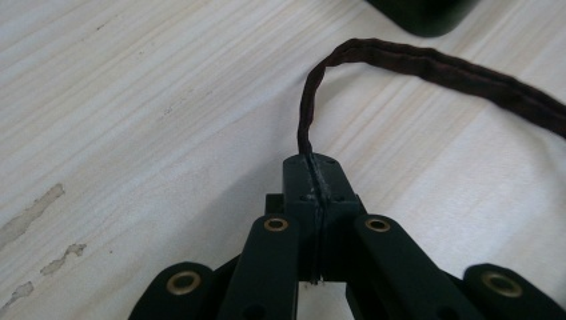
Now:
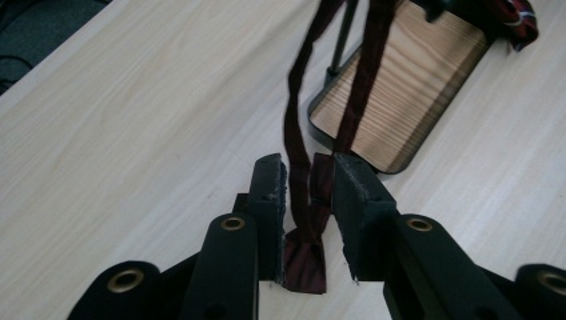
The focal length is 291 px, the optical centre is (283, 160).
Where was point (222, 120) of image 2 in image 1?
out of view
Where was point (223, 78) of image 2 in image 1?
out of view
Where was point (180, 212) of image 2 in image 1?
[37, 46]
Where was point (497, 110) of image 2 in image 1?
out of view
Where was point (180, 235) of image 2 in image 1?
[27, 85]
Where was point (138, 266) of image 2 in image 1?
on the gripper
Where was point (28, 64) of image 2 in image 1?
out of view
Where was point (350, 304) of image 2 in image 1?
hidden
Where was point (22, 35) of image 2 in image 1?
out of view
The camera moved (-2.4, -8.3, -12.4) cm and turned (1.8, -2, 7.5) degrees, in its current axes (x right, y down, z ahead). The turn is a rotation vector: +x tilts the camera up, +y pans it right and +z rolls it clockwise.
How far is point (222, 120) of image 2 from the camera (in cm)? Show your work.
In image 1: out of view, so can't triangulate
Depth by eye ~ 29.0 cm
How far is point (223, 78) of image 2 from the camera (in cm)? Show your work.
In image 1: out of view, so can't triangulate
Depth by eye ~ 30.4 cm
